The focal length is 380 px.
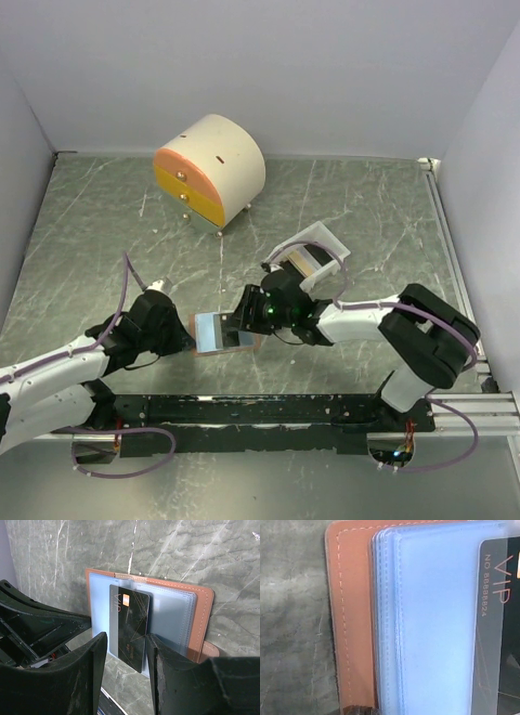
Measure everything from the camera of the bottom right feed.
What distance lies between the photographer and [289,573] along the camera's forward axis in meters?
0.125

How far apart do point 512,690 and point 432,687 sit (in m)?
0.050

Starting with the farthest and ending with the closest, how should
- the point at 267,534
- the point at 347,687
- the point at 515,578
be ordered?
the point at 515,578 → the point at 347,687 → the point at 267,534

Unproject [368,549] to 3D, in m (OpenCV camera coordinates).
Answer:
(-0.007, -0.022, 0.131)

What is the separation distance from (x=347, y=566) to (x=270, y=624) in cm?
3.2

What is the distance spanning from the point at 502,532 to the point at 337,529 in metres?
0.065

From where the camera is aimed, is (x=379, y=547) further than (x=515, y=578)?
No

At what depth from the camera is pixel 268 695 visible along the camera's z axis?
12.9 cm

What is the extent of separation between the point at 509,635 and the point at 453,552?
2.00 inches

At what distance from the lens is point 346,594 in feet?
0.427

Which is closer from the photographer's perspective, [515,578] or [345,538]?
[345,538]

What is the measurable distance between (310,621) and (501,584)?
0.078 metres

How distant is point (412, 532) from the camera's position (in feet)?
0.430

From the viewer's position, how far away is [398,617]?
13.5 centimetres

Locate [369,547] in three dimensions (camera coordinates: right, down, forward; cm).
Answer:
(-0.7, -2.3, 13.1)

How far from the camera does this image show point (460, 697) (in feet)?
0.525

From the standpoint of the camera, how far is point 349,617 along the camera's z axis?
133mm

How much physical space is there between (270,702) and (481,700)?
9.2 centimetres

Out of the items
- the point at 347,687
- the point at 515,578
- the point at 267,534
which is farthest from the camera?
the point at 515,578

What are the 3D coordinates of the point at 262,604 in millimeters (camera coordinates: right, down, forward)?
(-41, -4, 122)

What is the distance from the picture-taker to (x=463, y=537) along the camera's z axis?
14.2 cm

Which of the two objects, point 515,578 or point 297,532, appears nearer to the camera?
point 297,532

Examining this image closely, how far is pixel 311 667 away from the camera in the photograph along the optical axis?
13.6 centimetres
